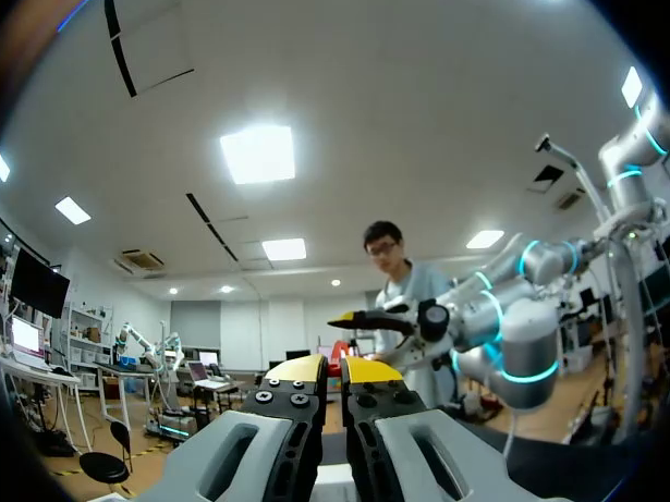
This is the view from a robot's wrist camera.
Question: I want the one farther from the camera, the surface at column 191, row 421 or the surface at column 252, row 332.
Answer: surface at column 252, row 332

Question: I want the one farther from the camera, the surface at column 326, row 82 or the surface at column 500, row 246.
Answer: surface at column 500, row 246

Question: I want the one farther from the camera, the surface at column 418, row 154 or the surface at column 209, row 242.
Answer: surface at column 209, row 242

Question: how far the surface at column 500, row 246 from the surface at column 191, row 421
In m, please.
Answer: 6.13

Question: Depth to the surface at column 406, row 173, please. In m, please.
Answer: 2.22

